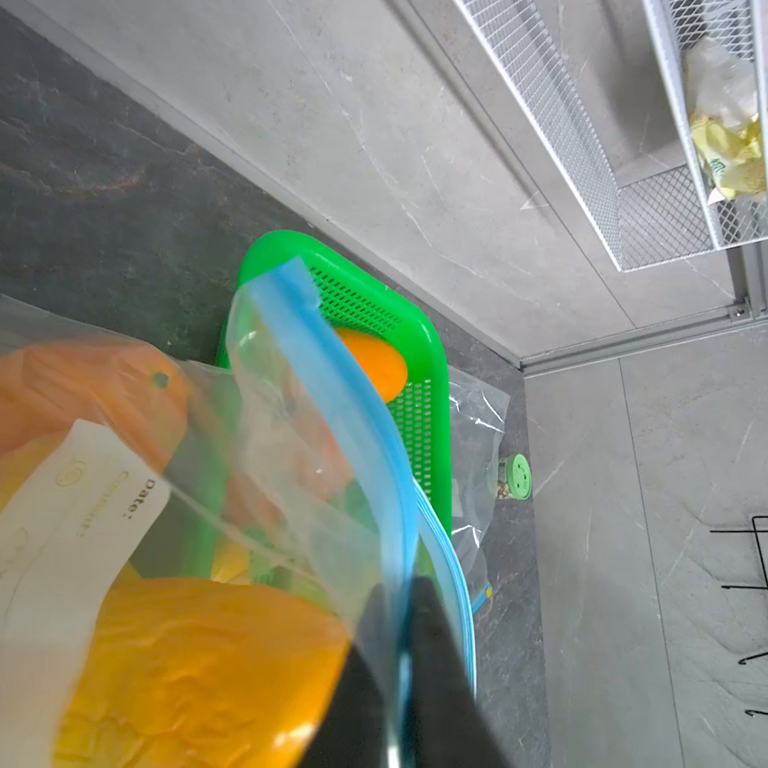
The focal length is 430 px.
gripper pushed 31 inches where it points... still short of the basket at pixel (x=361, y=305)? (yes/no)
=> no
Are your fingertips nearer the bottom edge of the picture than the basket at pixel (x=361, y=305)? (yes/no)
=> yes
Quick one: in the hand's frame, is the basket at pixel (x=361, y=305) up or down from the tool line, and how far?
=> 2.3 inches down
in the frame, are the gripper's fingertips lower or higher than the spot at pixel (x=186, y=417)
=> lower
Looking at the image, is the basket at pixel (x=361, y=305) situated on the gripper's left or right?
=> left
